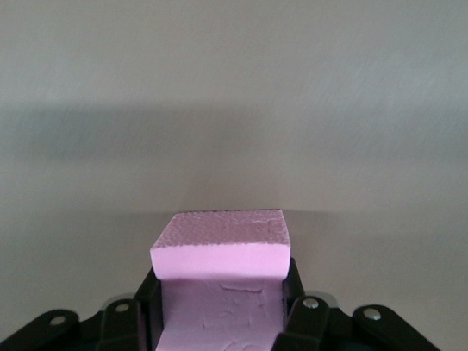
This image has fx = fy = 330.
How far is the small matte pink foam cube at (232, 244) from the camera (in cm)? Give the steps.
Real size ≈ 5.6 cm
Edge pixels: (153, 245), (289, 244)
Size in pixels = sqrt((289 - 153)^2 + (245 - 244)^2) = 136 px
Depth = focal length * real size / size in pixels = 330 * 5.6 / 136 = 13.6 cm
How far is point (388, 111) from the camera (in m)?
0.183
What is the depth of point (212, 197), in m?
0.189
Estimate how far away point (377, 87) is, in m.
0.182
